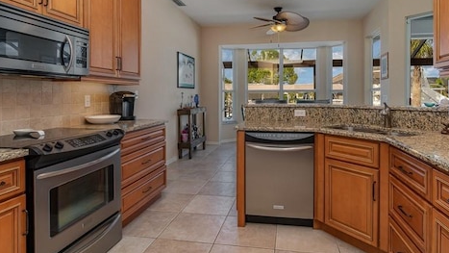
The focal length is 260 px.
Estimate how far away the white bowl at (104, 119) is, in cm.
257.0
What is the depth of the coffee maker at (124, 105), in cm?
291.0
